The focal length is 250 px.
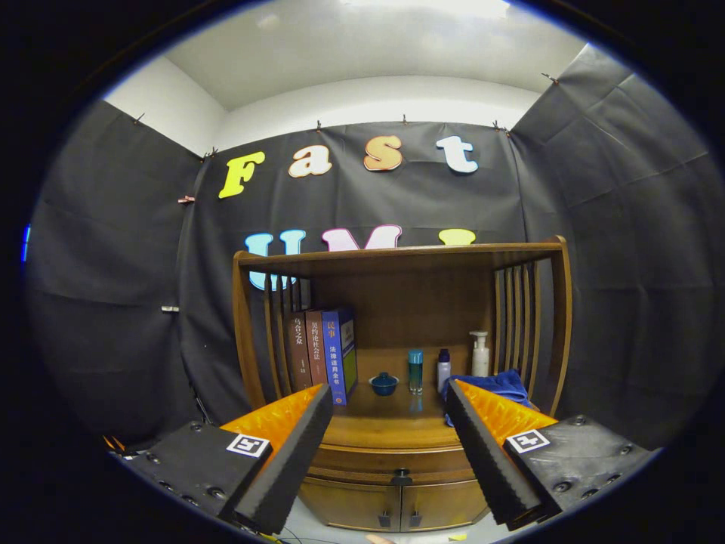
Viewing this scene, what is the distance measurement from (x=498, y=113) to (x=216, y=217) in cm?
191.3

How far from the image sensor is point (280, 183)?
117.3 cm

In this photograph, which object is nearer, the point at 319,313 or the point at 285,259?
the point at 285,259

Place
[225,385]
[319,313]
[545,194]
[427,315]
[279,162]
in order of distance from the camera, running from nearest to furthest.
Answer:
[319,313] → [427,315] → [545,194] → [225,385] → [279,162]

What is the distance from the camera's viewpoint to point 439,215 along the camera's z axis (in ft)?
3.36

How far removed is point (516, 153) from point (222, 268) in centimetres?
168.6

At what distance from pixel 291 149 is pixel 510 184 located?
1.20 meters

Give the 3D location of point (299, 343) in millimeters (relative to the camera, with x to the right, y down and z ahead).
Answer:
(-148, 185, 534)

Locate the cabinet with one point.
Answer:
[396,483]

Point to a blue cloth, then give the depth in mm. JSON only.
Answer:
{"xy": [503, 385], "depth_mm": 388}

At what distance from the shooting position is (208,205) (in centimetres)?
120.2

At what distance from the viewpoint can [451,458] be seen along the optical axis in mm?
278

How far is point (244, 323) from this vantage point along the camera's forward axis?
390 mm

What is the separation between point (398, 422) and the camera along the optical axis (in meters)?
0.41

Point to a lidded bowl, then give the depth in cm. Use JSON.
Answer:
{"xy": [382, 383], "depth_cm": 54.8}

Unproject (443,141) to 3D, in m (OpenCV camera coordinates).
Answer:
(0.413, -0.814, 1.106)

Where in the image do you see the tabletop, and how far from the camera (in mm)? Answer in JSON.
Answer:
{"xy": [390, 431], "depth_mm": 380}

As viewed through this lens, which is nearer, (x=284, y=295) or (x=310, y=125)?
(x=284, y=295)

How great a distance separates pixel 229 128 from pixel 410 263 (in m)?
1.97

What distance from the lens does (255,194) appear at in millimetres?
1177

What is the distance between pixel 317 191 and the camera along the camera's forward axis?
1136 mm
